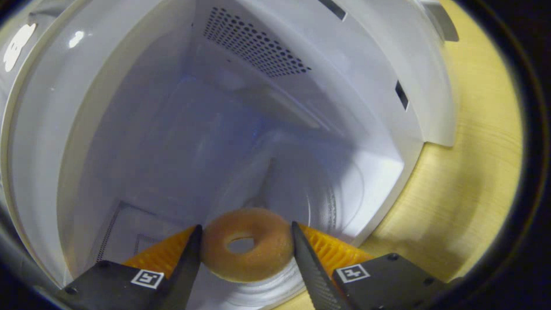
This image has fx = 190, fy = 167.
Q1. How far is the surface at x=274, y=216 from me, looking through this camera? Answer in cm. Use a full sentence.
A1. The camera's distance to the surface at x=274, y=216 comes out to 12.5 centimeters.

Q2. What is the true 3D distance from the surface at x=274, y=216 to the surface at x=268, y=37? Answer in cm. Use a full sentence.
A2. The real-world distance between the surface at x=274, y=216 and the surface at x=268, y=37 is approximately 12.2 centimeters.

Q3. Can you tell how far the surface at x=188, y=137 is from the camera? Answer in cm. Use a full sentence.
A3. From the viewpoint of this photo, the surface at x=188, y=137 is 24.9 centimeters away.

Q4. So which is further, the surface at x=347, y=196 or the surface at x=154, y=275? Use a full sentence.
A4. Seen from the camera, of the surface at x=347, y=196 and the surface at x=154, y=275 the further one is the surface at x=347, y=196.

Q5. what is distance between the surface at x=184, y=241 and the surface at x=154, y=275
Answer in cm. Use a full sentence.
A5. The direct distance between the surface at x=184, y=241 and the surface at x=154, y=275 works out to 4.4 centimeters.

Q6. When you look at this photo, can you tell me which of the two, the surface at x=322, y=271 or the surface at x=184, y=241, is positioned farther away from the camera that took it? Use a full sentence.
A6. For the surface at x=322, y=271 versus the surface at x=184, y=241, the deeper object is the surface at x=184, y=241.

